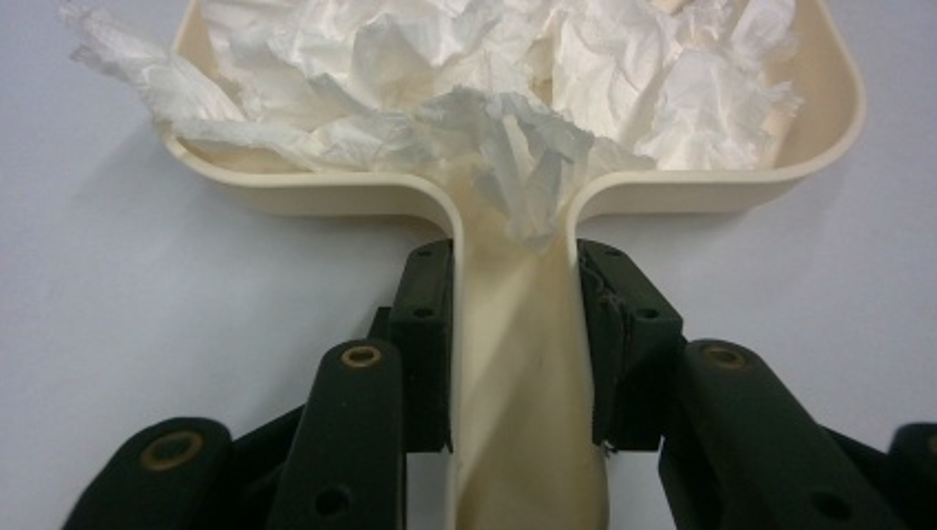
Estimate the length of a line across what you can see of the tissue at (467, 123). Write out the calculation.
Real span ≈ 13.7 cm
Edges: (166, 123), (767, 123)
Span in the image = 767 - 166 = 601 px
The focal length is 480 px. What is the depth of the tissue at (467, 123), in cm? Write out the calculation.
Distance from the camera = focal length * real span / span in the image = 480 * 13.7 / 601 = 10.9 cm
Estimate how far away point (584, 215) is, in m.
0.10
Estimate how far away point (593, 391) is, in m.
0.08
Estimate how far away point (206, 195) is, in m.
0.14
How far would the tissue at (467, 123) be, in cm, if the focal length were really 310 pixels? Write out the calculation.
Distance from the camera = focal length * real span / span in the image = 310 * 13.7 / 601 = 7.1 cm
